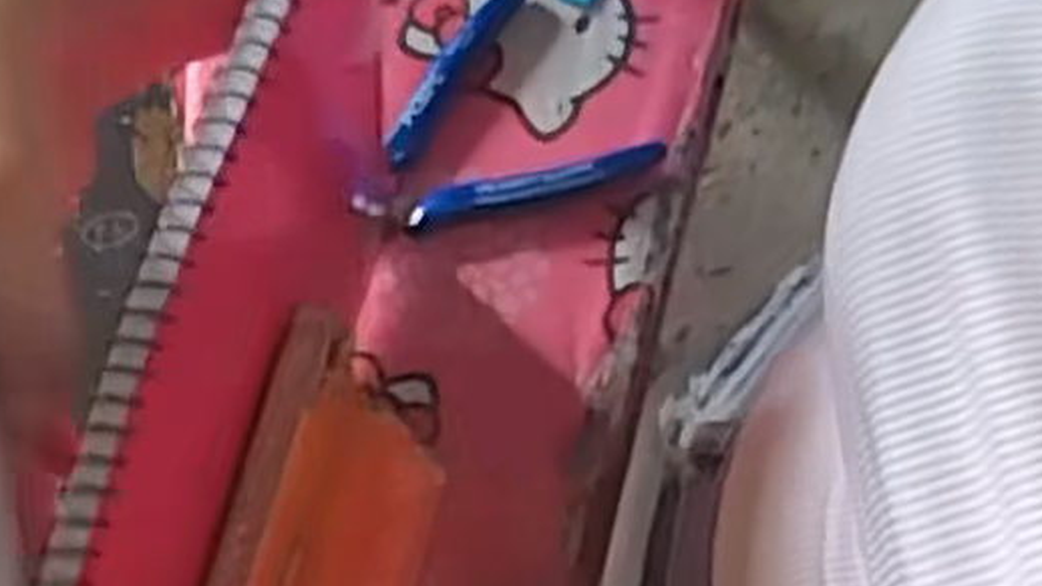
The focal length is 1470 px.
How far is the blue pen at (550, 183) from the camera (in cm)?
51.9
